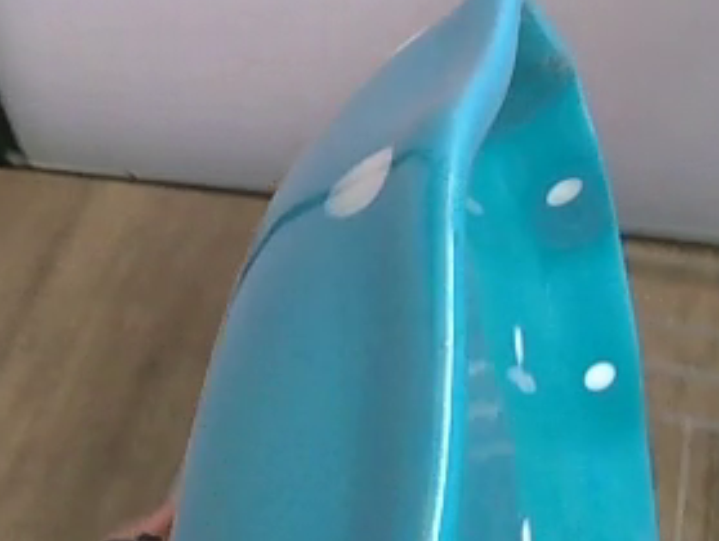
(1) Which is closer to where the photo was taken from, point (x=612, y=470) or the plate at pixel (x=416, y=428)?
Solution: the plate at pixel (x=416, y=428)
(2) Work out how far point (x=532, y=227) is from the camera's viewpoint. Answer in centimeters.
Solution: approx. 19.6 cm
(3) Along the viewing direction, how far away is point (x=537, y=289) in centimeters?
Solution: approx. 20.5 cm
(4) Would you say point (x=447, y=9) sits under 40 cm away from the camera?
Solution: no
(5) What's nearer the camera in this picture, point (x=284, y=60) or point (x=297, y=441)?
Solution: point (x=297, y=441)
